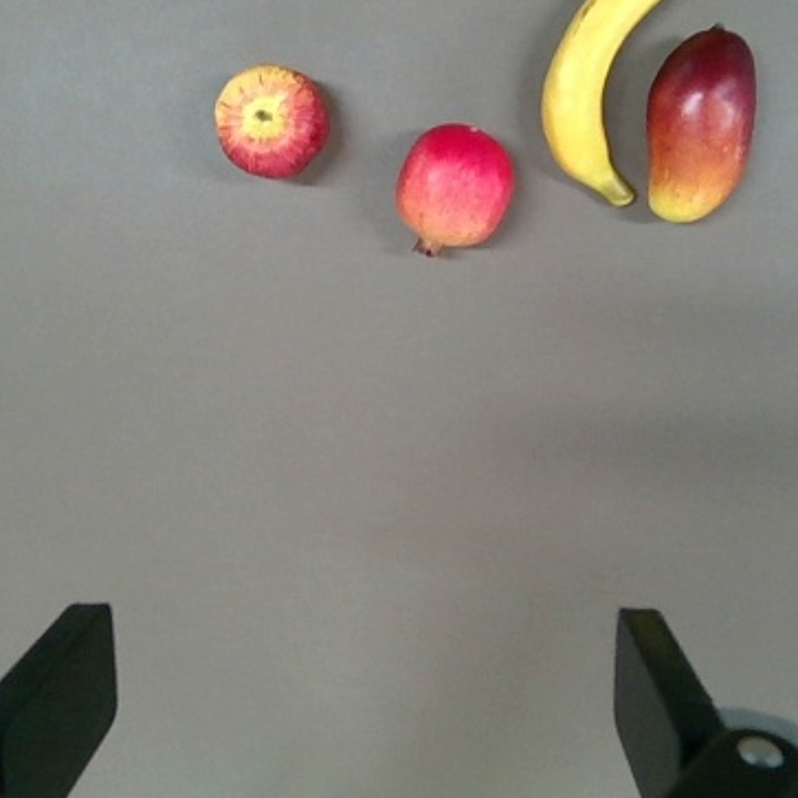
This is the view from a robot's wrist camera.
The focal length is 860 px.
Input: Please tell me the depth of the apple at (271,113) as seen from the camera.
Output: around 20.9 inches
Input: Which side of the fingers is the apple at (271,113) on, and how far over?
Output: 3.2 inches to the left
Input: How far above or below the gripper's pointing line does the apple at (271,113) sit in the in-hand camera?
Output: 6.5 inches up
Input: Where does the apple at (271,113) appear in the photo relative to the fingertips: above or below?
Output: above
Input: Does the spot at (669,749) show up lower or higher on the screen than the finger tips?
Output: lower
